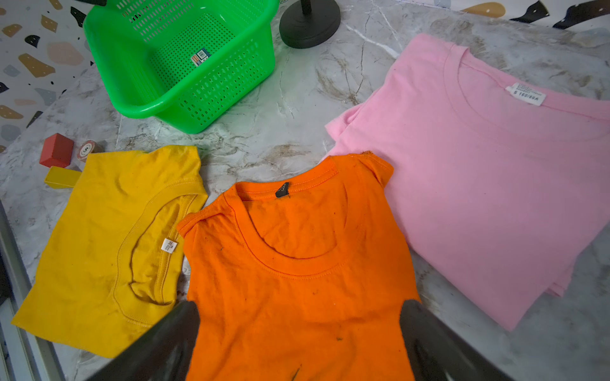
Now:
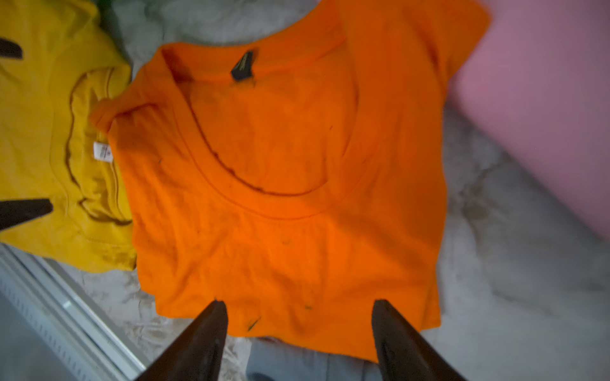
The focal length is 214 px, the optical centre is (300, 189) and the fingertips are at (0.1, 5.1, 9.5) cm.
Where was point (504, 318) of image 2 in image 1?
out of view
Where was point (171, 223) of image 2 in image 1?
[222, 296]
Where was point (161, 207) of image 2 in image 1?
[217, 283]
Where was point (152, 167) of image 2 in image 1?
[216, 253]
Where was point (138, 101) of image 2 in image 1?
[215, 212]
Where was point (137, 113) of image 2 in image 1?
[211, 219]
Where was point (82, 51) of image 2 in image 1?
[184, 185]
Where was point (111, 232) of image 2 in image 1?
[147, 312]
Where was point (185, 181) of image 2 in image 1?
[238, 261]
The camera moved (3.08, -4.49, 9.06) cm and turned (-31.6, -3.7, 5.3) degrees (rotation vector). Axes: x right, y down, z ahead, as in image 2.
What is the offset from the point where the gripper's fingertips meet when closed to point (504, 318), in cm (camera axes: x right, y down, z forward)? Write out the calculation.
Same point in image 1: out of view, so can't triangulate
Depth ≈ 13.6 cm
Right of the camera ≈ 13.1 cm
Down from the camera ≈ 7.7 cm
From the fingertips = (right, down, depth) - fingertips = (13.1, 7.7, 13.6) - (0.1, 5.1, 9.5) = (13.0, 2.6, 4.1) cm
Is that point where the fingertips would close? no
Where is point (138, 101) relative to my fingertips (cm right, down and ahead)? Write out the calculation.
Same point in image 1: (215, 212)
Lens distortion: small
Without the rotation = (215, 212) rotated by (31.6, 3.7, -5.3) degrees = (221, 96)
Parallax in x = 221 - 138 = 83 px
Pixels from centre = 221 - 300 = -79 px
Depth = (focal length · move right - pixels from centre · move ahead) / parallax = (214 · 3.08 - (-79) · 9.06) / 83 = (659.12 - (-715.74)) / 83 = 1374.86 / 83 = 16.6 cm
Right of the camera ≈ -12.6 cm
Down from the camera ≈ -6.4 cm
From the fingertips = (right, down, depth) - fingertips = (-12.6, -6.4, 16.6) - (0.1, 5.1, 9.5) = (-12.7, -11.5, 7.1) cm
Is that point where the fingertips would close? no
